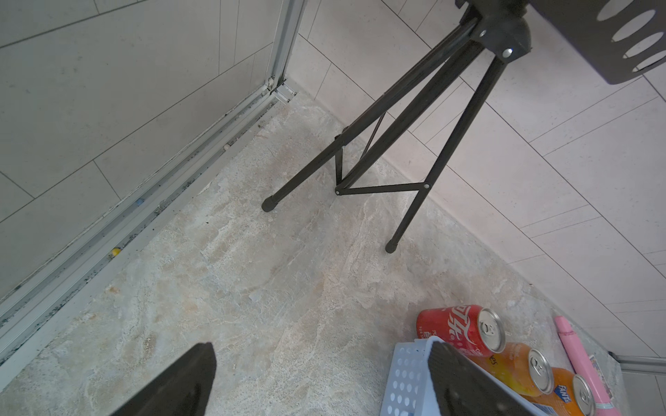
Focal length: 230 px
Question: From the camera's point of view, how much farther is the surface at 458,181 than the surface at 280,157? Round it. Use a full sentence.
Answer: How much farther the surface at 458,181 is than the surface at 280,157 from the camera: 11 cm.

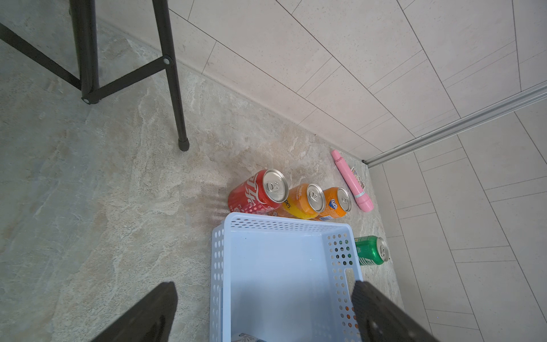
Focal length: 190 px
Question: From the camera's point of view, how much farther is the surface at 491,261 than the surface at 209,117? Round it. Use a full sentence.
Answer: How much farther the surface at 491,261 is than the surface at 209,117 from the camera: 16 cm.

